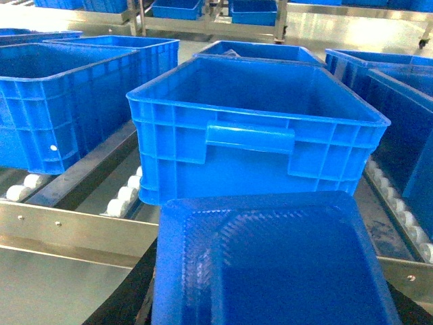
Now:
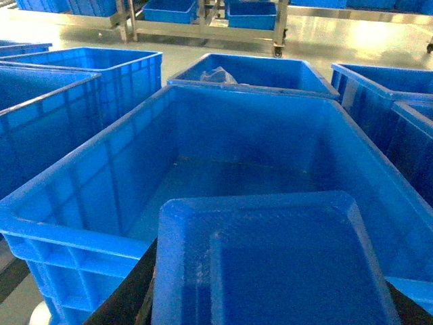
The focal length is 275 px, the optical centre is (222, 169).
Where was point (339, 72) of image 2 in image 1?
[331, 55]
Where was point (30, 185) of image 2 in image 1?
[136, 89]
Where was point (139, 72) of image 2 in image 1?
[163, 54]
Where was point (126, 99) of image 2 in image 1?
[153, 74]
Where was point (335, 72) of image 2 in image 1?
[328, 55]
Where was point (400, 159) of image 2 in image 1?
hidden
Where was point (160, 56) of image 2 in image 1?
[177, 43]
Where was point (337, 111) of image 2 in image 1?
[325, 74]
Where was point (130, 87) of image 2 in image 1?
[156, 66]
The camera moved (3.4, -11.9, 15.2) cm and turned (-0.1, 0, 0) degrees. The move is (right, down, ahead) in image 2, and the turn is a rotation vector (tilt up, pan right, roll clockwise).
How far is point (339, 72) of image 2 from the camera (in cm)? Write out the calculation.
Same point in image 1: (331, 55)
Lens distortion: small
With the camera's turn undone = (331, 55) rotated by (0.1, 0, 0) degrees = (331, 54)
Shift in y = 54 - 72 = -18 px
Pixels from centre = 54 - 169 = -115 px
Depth = (focal length · move down - pixels from centre · move ahead) / shift = (275 · (-11.9) - (-115) · 15.2) / (-18) = (-3272.5 - (-1748)) / (-18) = -1524.5 / (-18) = 84.7 cm
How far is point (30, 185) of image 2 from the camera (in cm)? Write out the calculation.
Same point in image 1: (136, 89)
Lens distortion: small
With the camera's turn undone = (136, 89) rotated by (0.1, 0, 0) degrees = (136, 88)
Shift in x = 136 - 30 = 106 px
Pixels from centre = 136 - 222 = -86 px
Depth = (focal length · move right - pixels from centre · move ahead) / shift = (275 · 3.4 - (-86) · 15.2) / 106 = (935 - (-1307.2)) / 106 = 2242.2 / 106 = 21.2 cm
